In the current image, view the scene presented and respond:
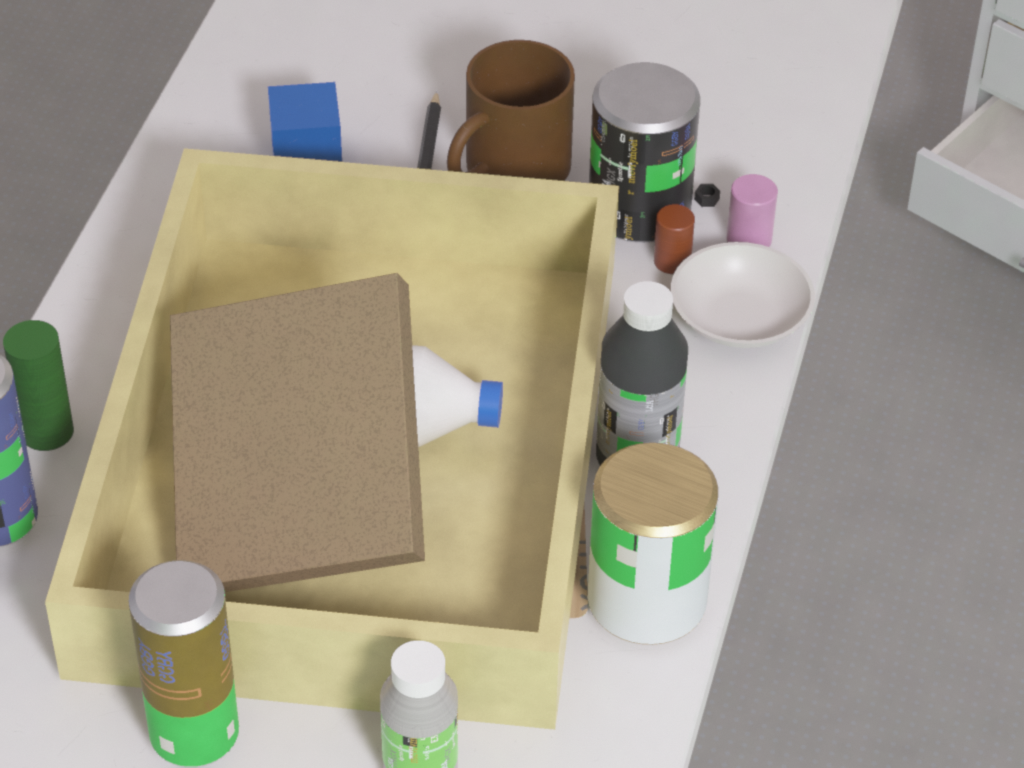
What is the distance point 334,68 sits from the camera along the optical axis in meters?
1.942

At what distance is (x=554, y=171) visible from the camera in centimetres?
183.8

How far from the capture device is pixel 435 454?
5.483ft

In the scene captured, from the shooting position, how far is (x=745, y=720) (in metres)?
2.608

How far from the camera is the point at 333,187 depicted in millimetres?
1758

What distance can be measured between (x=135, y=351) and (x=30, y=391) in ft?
0.234

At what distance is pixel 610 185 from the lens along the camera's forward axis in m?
1.745

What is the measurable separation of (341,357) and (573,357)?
0.690 ft

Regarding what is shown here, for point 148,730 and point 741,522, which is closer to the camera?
point 148,730

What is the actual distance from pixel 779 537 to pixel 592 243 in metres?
1.126

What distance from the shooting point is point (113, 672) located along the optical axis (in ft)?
5.037

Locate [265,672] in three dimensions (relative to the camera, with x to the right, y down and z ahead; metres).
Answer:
(-0.146, 0.171, 1.518)

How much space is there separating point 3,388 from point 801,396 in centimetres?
152.6

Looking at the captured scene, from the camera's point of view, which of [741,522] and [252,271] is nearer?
[741,522]

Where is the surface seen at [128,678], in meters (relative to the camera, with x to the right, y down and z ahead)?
(-0.230, 0.176, 1.538)

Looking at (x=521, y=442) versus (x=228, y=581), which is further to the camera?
(x=521, y=442)

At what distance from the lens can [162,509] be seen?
163.6cm
